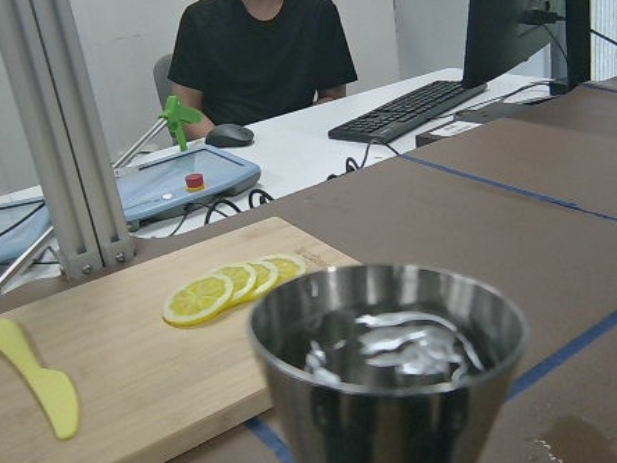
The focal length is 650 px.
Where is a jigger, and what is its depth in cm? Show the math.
Location: (387, 445)
Opposite edges: (270, 392), (506, 392)
Apparent span = 506 − 270 = 236 px
True span ≈ 4.1 cm
Depth = focal length × true span / apparent span = 650 × 4.1 / 236 = 11.3 cm
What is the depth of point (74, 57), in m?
0.564
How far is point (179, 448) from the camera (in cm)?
38.2
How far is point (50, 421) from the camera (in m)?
0.395
